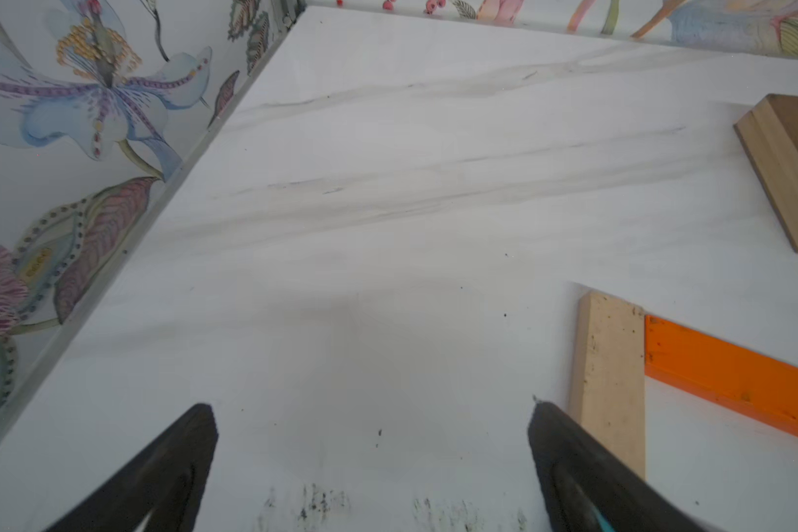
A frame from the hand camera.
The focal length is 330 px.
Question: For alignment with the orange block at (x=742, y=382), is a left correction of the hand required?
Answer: no

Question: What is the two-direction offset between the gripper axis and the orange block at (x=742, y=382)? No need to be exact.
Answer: 7 inches right, 2 inches down

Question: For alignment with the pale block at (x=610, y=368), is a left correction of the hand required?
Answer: no

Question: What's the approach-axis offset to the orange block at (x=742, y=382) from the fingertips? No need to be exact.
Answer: about 2 inches

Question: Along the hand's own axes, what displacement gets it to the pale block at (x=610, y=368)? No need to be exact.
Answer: 5 inches right, 2 inches down, 2 inches forward

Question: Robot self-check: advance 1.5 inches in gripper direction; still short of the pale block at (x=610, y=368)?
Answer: yes

